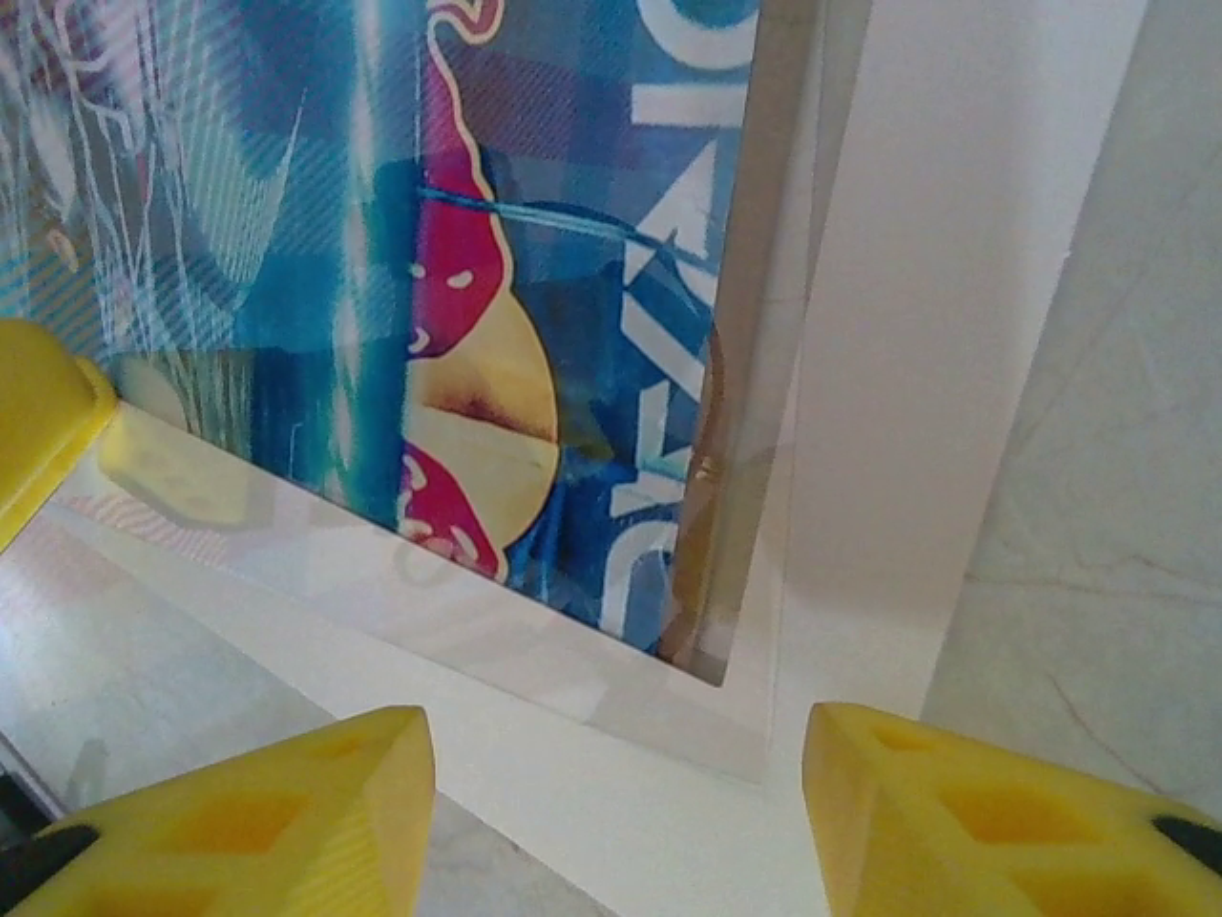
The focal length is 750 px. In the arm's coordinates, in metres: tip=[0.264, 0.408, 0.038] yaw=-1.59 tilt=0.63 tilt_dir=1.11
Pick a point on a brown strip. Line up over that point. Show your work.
Brown strip: at (736, 383)
Spot straight below the gripper: (696, 671)
Gap right in the picture ≈ 0.006 m
Gap up in the picture ≈ 0.043 m
Picture right, in the arm's axes = (cos(yaw), sin(yaw)) = (cos(-1.59), sin(-1.59)) = (-0.019, -1.000)
Picture up, in the arm's axes = (-sin(yaw), cos(yaw)) = (1.000, -0.019)
Move = gap right * picture right + gap up * picture up = 0.006 * (-0.019, -1.000) + 0.043 * (1.000, -0.019) = (0.043, -0.007) m
Target = tip + move = (0.264, 0.408) + (0.043, -0.007) = (0.307, 0.401) m
Distance to move = sqrt(0.043^2 + (-0.007)^2) = 0.044 m
Already lined up (within 0.02 m)? 0.044 >= 0.02, so no
